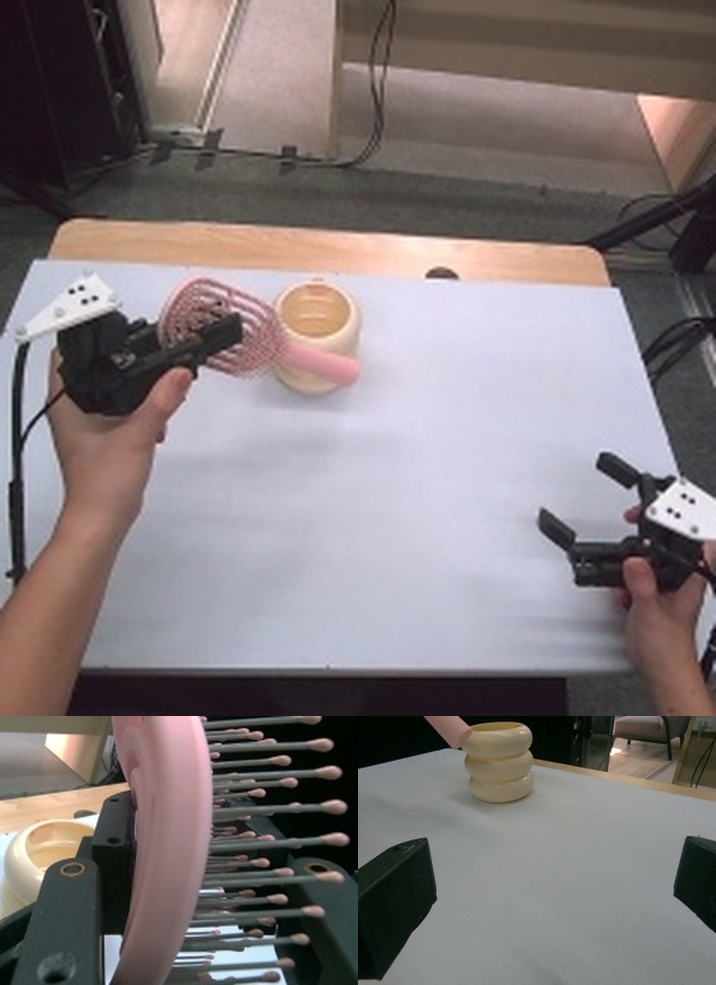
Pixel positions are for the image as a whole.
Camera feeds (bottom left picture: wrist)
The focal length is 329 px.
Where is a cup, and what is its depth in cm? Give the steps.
Location: (41, 852)
Edge pixels: (0, 896), (68, 819)
Size in pixels = √((68 - 0)² + (896 - 819)²) = 103 px
True size ≈ 8.7 cm
Distance from the camera = focal length · true size / size in pixels = 329 · 8.7 / 103 = 27.8 cm
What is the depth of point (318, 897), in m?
0.064
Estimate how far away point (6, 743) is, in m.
2.301
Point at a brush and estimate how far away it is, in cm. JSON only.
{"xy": [162, 837], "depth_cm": 5.5}
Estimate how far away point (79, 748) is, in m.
2.152
